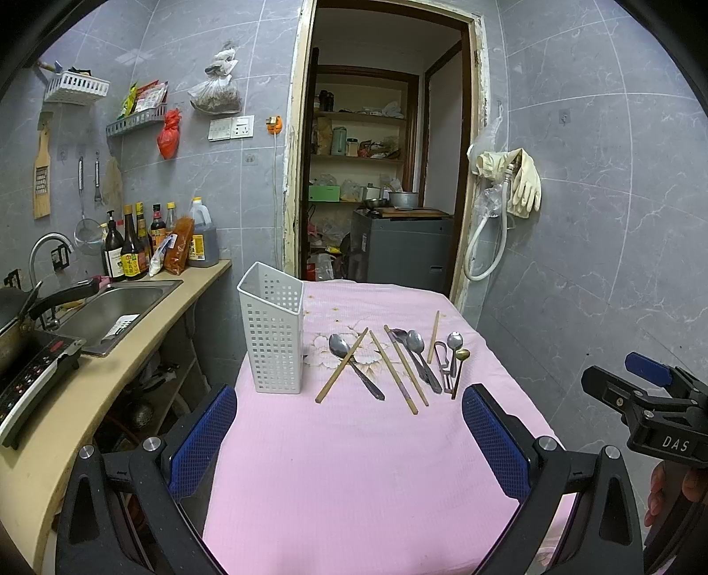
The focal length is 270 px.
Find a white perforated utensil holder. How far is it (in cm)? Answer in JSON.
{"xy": [274, 337], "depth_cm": 34.2}
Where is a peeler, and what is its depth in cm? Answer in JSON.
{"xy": [442, 360], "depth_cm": 48.4}
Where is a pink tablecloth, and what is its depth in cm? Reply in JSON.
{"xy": [354, 464], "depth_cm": 28.5}
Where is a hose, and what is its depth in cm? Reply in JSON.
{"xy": [504, 214], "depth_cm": 81.1}
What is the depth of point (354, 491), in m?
0.250
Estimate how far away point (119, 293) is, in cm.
68.6
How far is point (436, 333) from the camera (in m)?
0.574
